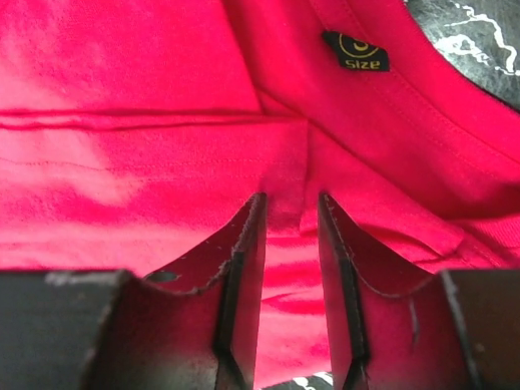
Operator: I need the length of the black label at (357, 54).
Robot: 2.0 centimetres
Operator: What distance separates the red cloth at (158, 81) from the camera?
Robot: 13.7 centimetres
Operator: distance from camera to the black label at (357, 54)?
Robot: 12.3 centimetres
